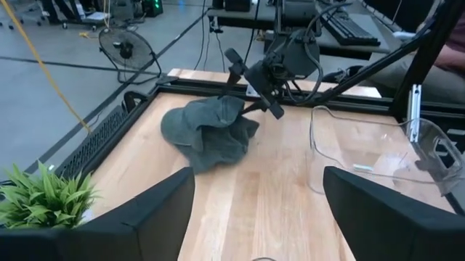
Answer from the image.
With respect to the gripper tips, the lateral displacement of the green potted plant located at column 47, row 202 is 24.2 centimeters left.
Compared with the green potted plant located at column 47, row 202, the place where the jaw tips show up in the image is higher.
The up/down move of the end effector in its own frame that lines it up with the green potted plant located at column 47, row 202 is 12.4 centimeters down.
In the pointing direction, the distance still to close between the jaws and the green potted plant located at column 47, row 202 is 14.4 centimeters.
